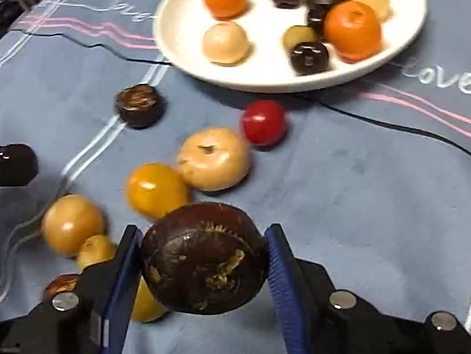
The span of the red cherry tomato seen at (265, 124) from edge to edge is 3.1 centimetres.
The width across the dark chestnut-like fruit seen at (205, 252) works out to 4.0 centimetres.
